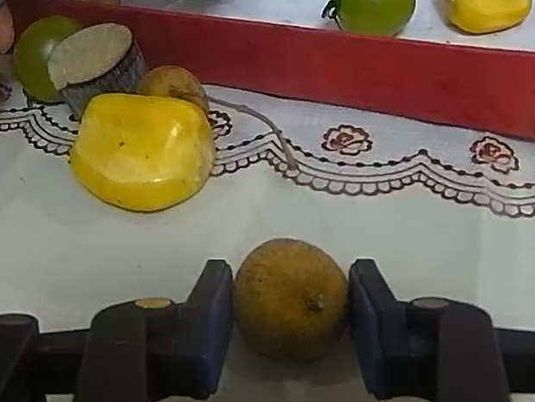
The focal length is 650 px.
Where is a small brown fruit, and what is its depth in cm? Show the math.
Position in the image: (177, 85)
Endpoints: (146, 76), (205, 93)
Apparent size = √((205 - 146)² + (93 - 76)²) = 61 px
True size ≈ 2.2 cm
Depth = focal length × true size / apparent size = 650 × 2.2 / 61 = 23.4 cm
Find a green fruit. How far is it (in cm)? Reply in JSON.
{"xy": [39, 55], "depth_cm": 24.6}
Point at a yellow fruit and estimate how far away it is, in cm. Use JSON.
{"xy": [143, 154], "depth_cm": 19.9}
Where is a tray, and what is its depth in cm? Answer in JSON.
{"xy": [398, 81], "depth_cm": 22.4}
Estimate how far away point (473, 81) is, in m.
0.213
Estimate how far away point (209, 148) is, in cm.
21.0
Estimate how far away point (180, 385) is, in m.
0.091
